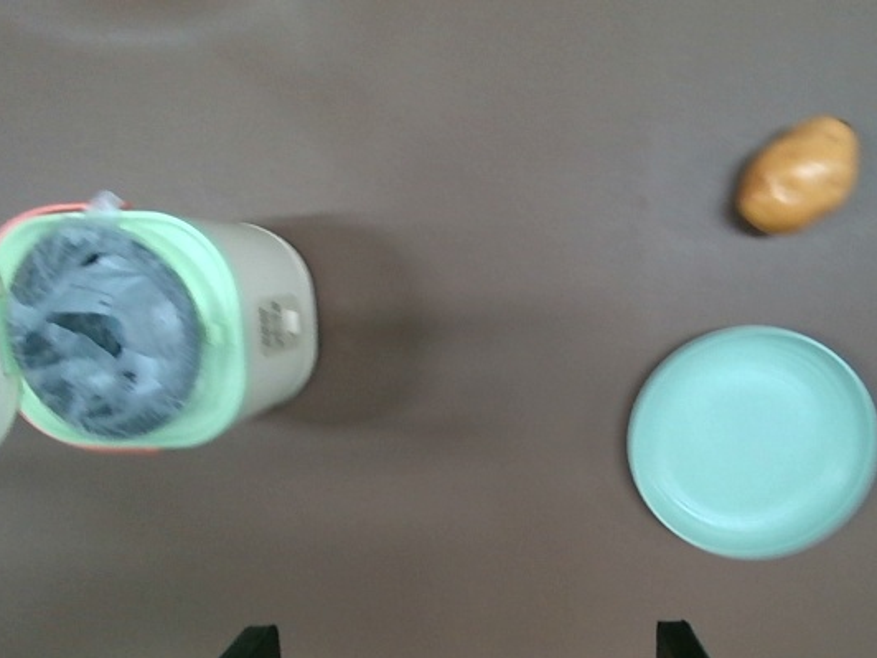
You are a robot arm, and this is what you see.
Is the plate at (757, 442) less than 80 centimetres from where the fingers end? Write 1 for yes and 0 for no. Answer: 1
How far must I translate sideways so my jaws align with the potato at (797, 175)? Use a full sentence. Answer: The left/right displacement of the potato at (797, 175) relative to the tool tip is 21.1 centimetres right.
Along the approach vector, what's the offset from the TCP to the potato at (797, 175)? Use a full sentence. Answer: The gripper's remaining advance to be level with the potato at (797, 175) is 32.6 centimetres.
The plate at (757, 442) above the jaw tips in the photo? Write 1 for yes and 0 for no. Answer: 1.
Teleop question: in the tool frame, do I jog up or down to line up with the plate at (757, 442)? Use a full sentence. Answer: For pointing at the plate at (757, 442), the required vertical shift in the gripper frame is down.
